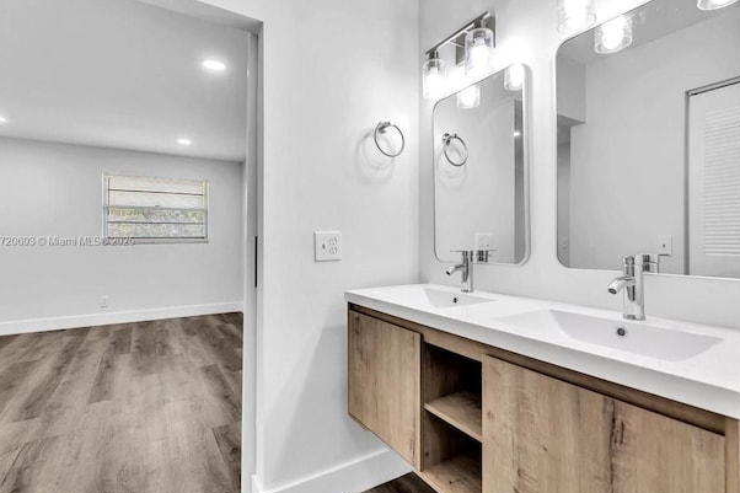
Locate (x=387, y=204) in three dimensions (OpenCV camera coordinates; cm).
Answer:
(9, -21, 185)

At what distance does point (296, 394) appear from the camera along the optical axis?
1.60 metres

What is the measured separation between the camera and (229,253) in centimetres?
577

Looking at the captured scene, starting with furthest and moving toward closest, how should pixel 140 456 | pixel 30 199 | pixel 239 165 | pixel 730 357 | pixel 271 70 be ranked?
pixel 239 165
pixel 30 199
pixel 140 456
pixel 271 70
pixel 730 357

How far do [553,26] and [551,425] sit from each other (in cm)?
132

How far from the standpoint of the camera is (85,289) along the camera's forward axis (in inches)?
190

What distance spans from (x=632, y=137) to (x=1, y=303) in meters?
6.23

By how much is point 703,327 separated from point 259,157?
5.16 feet

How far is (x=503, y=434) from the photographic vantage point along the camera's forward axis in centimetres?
91

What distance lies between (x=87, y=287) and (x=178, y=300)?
1.10 m

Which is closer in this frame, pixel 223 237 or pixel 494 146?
pixel 494 146

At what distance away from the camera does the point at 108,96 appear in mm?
3195

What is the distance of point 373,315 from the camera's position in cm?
147

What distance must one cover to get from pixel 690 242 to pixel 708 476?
67 cm

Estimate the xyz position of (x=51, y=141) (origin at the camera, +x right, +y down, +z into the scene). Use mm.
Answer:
(-4010, -1317, 4624)

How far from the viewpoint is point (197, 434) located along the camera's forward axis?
2.19 metres

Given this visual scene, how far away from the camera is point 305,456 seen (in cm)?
161

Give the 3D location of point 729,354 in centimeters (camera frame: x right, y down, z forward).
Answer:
(72, 21, 73)

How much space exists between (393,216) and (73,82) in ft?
9.55

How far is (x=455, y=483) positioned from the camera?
117 centimetres

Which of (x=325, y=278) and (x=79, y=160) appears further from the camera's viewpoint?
(x=79, y=160)

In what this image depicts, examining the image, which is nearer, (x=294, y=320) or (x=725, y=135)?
(x=725, y=135)

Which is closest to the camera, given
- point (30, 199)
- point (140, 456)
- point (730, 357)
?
point (730, 357)
